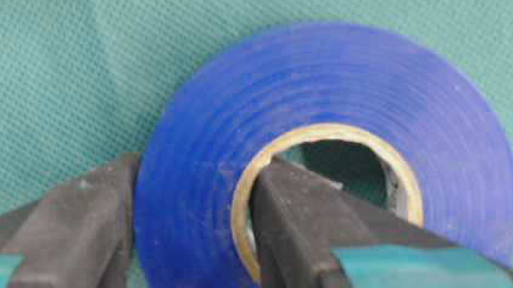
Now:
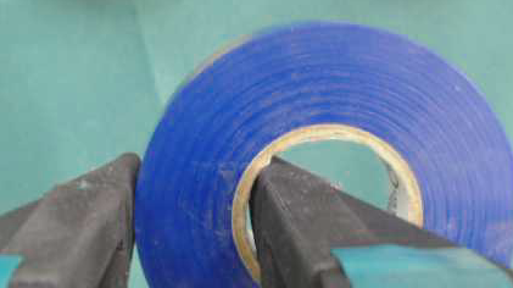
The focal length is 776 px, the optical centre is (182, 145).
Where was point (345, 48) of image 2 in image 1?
moved
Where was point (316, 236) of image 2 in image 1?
on the gripper
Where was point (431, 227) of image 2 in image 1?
moved
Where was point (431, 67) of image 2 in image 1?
moved
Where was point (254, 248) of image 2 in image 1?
moved
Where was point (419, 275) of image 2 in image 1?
on the gripper
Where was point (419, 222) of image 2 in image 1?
moved
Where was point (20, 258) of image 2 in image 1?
on the gripper
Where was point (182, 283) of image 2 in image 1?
moved
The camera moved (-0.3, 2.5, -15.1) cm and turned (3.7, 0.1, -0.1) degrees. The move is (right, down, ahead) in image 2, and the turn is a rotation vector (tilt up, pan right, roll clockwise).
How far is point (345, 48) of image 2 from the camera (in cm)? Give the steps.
Match in image 1: it moved, so can't triangulate
Estimated depth ≈ 13.9 cm
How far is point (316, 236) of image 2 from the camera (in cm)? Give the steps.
Match in image 1: it moves with the camera, so can't triangulate
Estimated depth ≈ 11.0 cm
